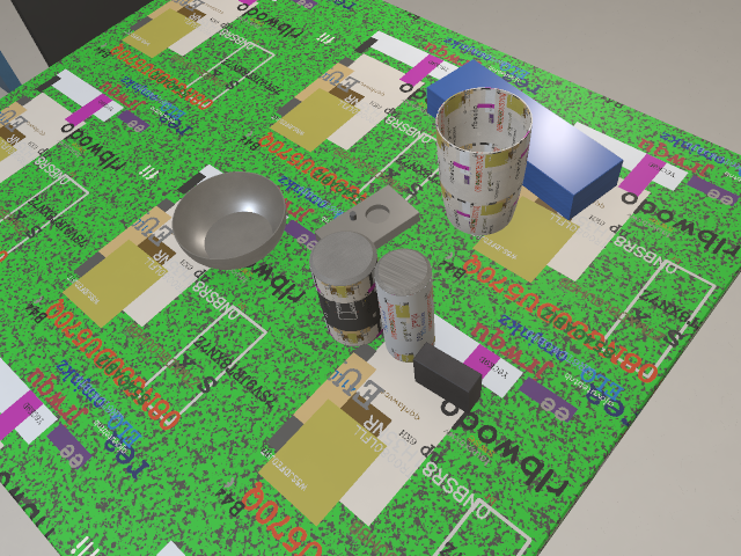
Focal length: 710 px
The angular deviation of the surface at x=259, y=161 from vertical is 90°.
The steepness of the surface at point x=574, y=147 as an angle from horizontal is 0°.
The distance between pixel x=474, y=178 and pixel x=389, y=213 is 14.1 cm.
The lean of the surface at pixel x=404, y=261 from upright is 90°.
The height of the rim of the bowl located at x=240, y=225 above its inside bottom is 4.6 cm.
